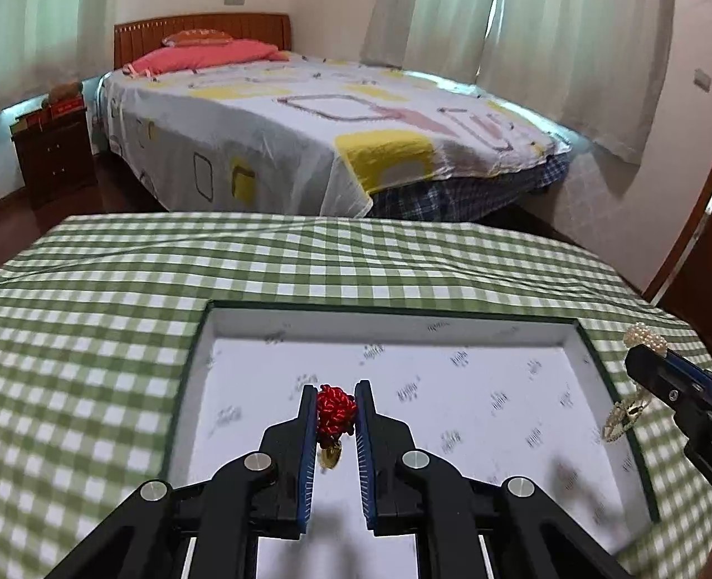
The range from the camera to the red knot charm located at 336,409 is 0.107 meters.
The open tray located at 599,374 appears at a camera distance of 0.241 meters.
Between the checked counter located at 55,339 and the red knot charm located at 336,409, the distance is 0.279 meters.
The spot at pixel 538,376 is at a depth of 0.264 meters.
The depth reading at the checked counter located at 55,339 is 0.212 meters.
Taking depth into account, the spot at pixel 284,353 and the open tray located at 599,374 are 0.272 meters apart.
